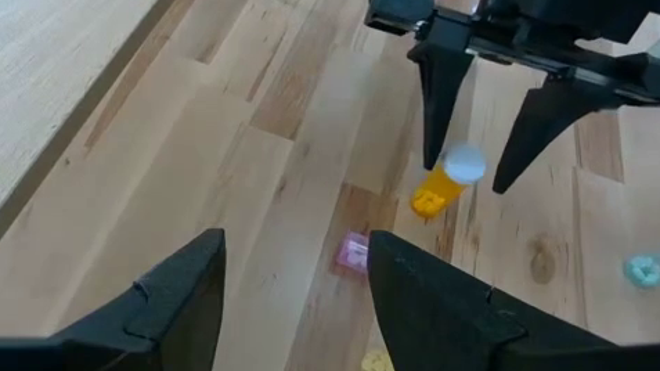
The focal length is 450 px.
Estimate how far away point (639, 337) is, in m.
0.301
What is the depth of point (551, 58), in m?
0.249
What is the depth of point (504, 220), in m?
0.334
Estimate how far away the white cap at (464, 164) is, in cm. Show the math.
Actual size ≈ 2.6 cm
Edge pixels: (443, 164), (484, 164)
Size in the image = 484 − 443 = 41 px
Depth = focal length × actual size / size in the image = 450 × 2.6 / 41 = 28.5 cm
